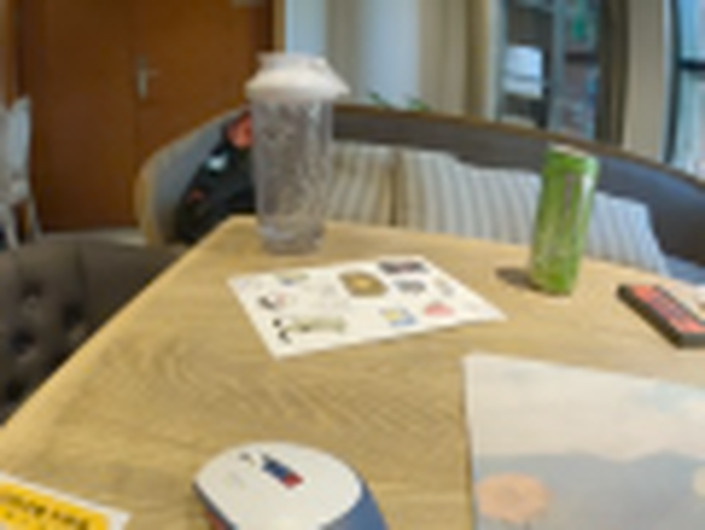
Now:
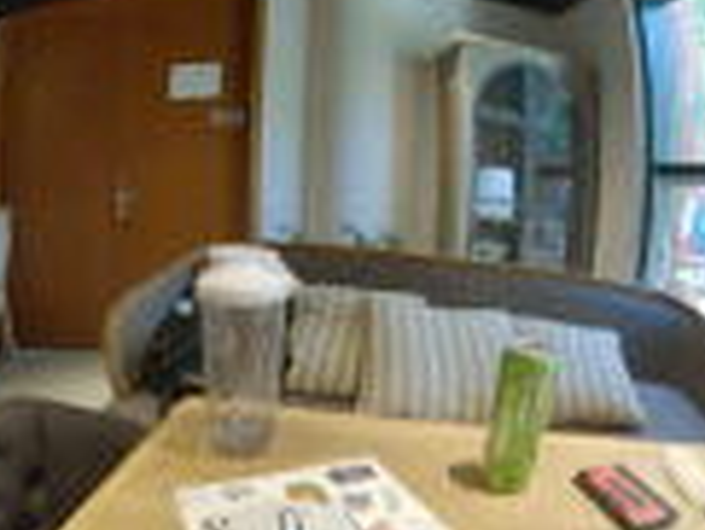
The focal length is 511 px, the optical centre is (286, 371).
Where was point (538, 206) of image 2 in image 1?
[567, 88]
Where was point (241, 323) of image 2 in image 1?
[294, 117]
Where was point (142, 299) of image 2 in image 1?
[174, 156]
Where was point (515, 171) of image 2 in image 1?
[543, 52]
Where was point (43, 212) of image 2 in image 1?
[63, 98]
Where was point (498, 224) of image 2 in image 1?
[526, 100]
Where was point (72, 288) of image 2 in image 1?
[96, 168]
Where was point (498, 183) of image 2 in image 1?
[526, 61]
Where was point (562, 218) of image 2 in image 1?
[590, 103]
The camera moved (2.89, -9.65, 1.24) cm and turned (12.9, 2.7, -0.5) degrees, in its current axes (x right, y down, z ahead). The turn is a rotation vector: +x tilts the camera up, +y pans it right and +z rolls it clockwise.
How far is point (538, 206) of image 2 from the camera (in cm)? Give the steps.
In image 1: (567, 88)
Lens distortion: too large to triangulate
Depth by eye: about 253.3 cm
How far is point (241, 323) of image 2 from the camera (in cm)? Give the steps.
In image 1: (294, 117)
Lens distortion: too large to triangulate
Depth by eye: about 49.6 cm
